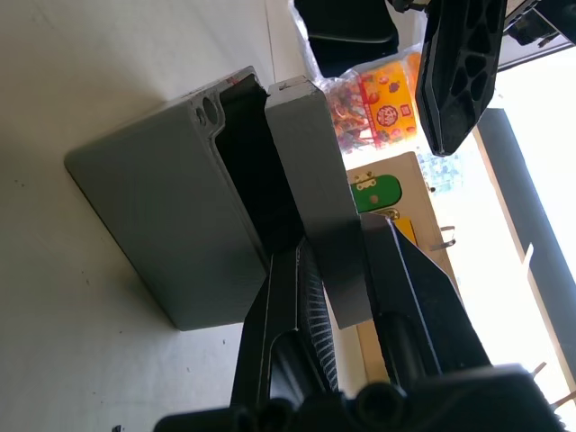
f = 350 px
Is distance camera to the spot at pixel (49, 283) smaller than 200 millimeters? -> Yes.
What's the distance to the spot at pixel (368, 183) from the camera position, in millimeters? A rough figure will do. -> 477 millimeters.
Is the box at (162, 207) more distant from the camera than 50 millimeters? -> Yes.
